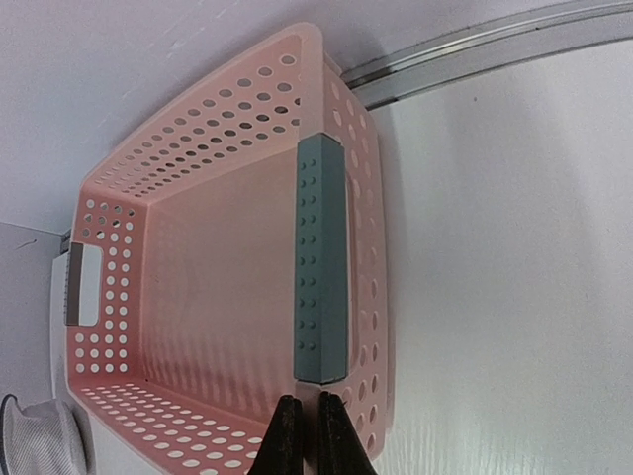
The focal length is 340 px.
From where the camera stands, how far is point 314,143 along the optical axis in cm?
10.8

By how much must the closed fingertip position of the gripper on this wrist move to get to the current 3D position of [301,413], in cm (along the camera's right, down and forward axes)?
(-0.3, -0.1, -0.6)

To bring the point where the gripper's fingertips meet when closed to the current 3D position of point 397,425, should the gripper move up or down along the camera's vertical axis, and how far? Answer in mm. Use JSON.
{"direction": "down", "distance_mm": 50}

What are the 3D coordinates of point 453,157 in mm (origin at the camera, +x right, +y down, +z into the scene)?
(79, -44, 172)

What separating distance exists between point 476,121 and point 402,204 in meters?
0.065

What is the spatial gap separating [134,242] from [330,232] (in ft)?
0.944

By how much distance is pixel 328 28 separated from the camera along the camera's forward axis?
7.95 inches

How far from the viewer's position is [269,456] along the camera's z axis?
6.3 cm

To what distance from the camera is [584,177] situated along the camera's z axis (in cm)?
13.0

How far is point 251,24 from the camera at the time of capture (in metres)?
0.195

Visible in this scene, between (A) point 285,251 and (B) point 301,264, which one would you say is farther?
(A) point 285,251

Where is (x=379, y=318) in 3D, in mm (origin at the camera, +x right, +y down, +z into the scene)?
(33, 38, 156)

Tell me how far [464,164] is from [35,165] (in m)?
0.467

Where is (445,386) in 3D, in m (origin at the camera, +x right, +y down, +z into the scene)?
(0.069, 0.075, 0.152)

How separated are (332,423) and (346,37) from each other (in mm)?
231

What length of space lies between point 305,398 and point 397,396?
9.7 cm

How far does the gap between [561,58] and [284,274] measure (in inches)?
8.52

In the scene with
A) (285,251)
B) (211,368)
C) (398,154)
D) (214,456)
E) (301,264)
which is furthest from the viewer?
(211,368)

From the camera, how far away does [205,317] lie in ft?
0.820

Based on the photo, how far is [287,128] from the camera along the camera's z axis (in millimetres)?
203

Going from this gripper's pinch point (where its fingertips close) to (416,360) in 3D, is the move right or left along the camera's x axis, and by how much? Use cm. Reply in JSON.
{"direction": "right", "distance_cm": 5.5}

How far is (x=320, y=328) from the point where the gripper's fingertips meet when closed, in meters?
0.026

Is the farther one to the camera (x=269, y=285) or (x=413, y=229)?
(x=269, y=285)

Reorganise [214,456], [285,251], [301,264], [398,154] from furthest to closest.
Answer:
[285,251]
[398,154]
[214,456]
[301,264]

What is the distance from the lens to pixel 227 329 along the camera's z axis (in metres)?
0.233

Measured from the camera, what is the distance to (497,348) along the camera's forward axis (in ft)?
0.466

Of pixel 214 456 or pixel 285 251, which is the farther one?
pixel 285 251
